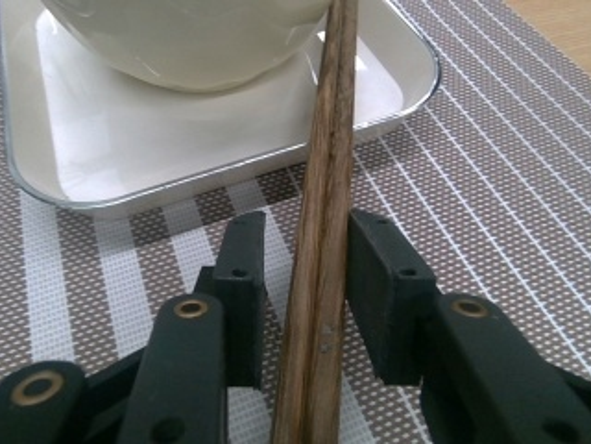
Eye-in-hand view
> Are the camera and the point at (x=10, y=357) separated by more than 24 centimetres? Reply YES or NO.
NO
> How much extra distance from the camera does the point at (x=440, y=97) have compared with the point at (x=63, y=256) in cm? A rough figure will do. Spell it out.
Five centimetres
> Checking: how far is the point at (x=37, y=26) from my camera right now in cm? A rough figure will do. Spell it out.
Eighteen centimetres
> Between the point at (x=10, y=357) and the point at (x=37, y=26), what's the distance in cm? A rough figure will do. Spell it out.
Fifteen centimetres
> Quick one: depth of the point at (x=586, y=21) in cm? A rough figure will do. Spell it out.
Twenty-one centimetres
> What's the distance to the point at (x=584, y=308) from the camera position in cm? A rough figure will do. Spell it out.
Thirteen centimetres
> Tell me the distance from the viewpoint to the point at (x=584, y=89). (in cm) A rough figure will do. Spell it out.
Eighteen centimetres
